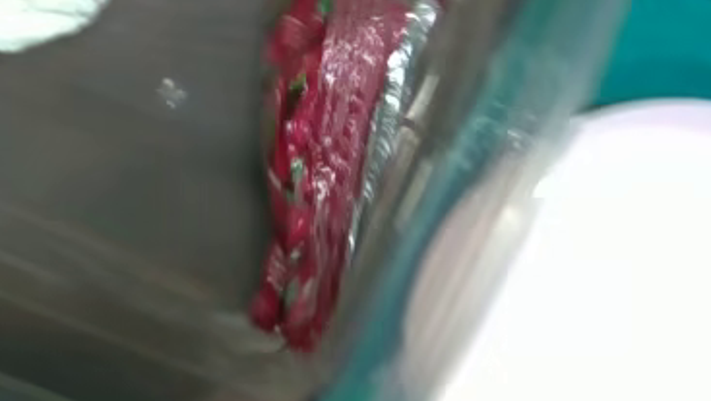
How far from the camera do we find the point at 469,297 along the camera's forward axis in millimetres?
247

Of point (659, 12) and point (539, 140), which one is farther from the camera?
point (659, 12)

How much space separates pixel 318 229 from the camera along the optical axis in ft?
0.701

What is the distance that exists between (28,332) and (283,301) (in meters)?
0.105

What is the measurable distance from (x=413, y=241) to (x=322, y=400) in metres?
0.073

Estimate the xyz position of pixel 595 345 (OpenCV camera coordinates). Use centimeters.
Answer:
(9.3, 5.7, 26.0)

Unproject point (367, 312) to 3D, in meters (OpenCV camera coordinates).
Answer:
(0.004, 0.043, 0.240)

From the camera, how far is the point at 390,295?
9.41 inches

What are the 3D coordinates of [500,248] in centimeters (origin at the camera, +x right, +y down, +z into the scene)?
(5.3, 1.8, 24.5)

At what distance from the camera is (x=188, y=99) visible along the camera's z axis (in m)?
0.235

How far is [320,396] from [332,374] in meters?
0.011

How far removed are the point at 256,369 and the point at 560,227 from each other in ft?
0.422

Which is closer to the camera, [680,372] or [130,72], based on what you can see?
[130,72]

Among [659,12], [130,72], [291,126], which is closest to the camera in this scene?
[291,126]

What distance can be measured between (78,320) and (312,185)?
0.111 meters

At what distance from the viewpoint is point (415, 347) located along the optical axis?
0.774ft

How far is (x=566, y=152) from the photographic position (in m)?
0.235

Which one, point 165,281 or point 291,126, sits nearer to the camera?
point 291,126

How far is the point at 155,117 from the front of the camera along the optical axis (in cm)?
23.4

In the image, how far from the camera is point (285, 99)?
0.207 metres

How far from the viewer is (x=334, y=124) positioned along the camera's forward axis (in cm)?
20.7

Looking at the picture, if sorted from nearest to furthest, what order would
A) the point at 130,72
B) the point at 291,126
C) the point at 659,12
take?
1. the point at 291,126
2. the point at 130,72
3. the point at 659,12

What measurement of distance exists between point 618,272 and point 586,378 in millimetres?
44
